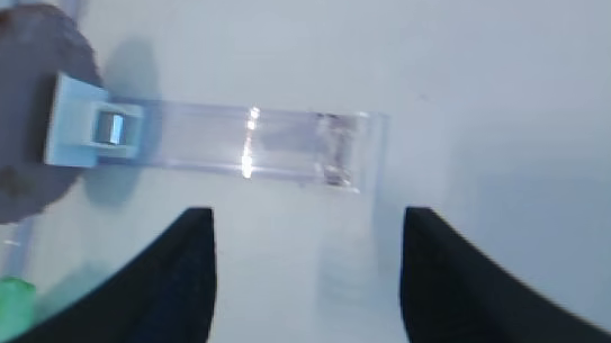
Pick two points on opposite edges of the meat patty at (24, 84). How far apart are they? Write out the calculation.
True span ~ 8.3 cm
Edge pixels: (24, 5), (24, 218)
Span in the image = 218 - 5 = 213 px
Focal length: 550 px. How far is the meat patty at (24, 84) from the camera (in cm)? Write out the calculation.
Distance from the camera = focal length * true span / span in the image = 550 * 8.3 / 213 = 21.4 cm
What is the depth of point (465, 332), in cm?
8.1
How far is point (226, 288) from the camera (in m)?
0.25
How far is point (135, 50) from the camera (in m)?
0.28
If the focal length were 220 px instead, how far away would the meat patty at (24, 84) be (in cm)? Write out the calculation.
Distance from the camera = focal length * true span / span in the image = 220 * 8.3 / 213 = 8.6 cm
